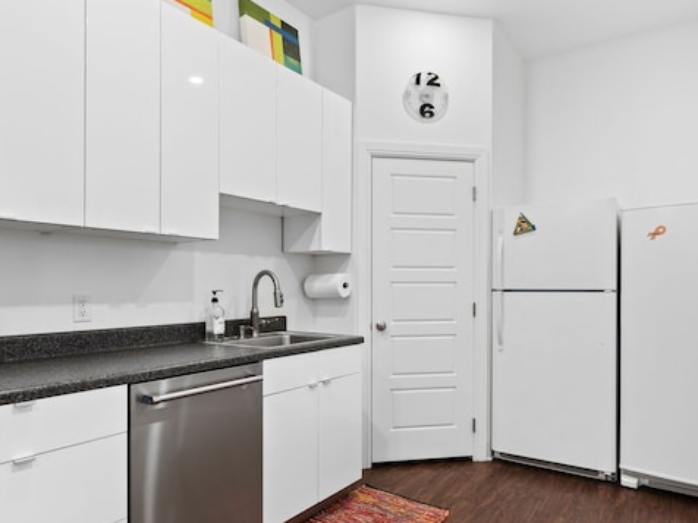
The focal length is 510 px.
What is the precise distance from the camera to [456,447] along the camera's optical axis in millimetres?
3414

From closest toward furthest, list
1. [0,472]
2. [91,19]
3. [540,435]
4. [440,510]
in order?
[0,472] → [91,19] → [440,510] → [540,435]

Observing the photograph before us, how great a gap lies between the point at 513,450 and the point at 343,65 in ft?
9.26

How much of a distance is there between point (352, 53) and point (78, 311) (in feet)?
7.67

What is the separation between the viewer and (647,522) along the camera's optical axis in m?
2.49

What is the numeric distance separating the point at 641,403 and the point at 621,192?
5.63 ft

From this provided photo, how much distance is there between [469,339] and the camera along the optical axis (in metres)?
3.46

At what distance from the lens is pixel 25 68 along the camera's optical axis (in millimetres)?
1764

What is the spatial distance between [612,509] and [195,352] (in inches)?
91.7

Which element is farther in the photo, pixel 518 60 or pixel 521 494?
pixel 518 60

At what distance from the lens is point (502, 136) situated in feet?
12.9

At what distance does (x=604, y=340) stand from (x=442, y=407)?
1.12 meters

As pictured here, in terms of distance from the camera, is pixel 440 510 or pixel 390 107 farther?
pixel 390 107

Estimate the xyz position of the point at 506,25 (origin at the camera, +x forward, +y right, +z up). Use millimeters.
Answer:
(3787, 1150, 1709)

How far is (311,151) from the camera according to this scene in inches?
119

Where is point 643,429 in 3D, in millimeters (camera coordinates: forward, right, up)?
(2896, 1723, -989)

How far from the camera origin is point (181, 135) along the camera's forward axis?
227 cm

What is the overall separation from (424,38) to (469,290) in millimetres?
1740

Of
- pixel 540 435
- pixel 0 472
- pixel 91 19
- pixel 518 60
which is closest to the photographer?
pixel 0 472

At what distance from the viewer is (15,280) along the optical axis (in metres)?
2.00

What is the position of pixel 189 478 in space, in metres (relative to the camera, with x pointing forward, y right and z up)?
(1.88, -0.59, -0.81)

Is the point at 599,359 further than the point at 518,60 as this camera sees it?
No

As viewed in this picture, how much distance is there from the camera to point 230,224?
2.92m
